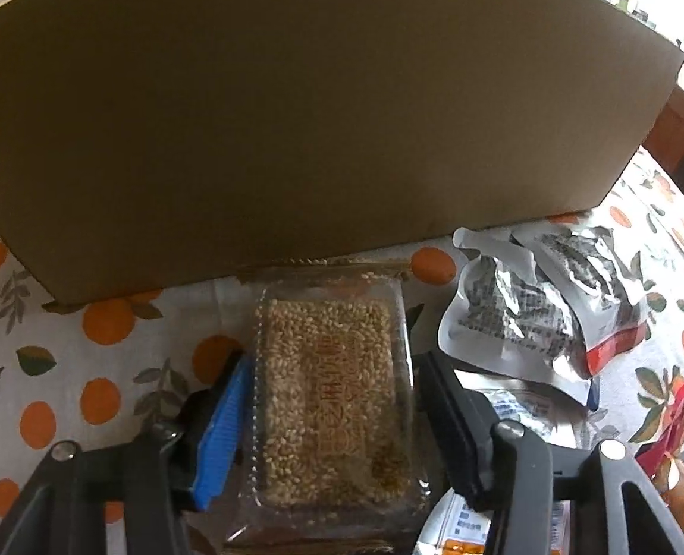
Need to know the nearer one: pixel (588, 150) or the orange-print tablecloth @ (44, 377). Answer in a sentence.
I'd say the orange-print tablecloth @ (44, 377).
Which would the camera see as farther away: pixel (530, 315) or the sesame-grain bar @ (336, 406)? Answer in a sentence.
Pixel (530, 315) is further away.
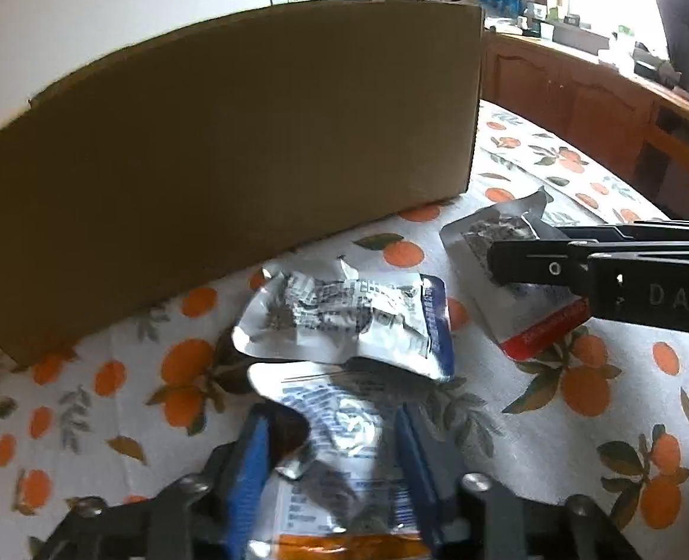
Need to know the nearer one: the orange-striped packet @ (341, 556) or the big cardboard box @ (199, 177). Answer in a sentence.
I'd say the orange-striped packet.
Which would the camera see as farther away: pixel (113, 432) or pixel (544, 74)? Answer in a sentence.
Pixel (544, 74) is further away.
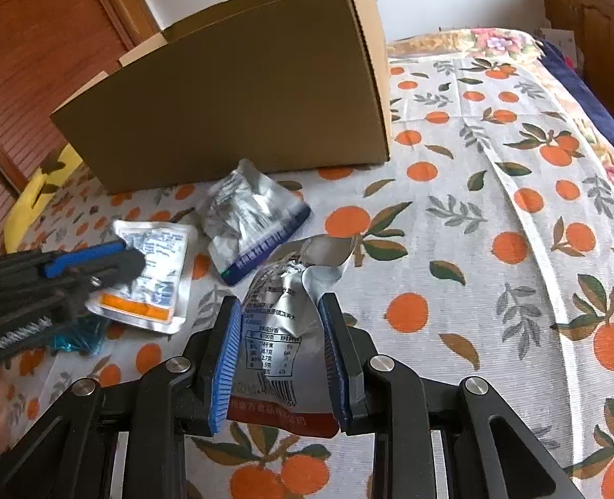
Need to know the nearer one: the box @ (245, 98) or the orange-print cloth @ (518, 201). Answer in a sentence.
I'd say the orange-print cloth.
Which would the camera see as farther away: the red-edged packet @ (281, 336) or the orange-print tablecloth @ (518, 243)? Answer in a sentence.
The orange-print tablecloth is further away.
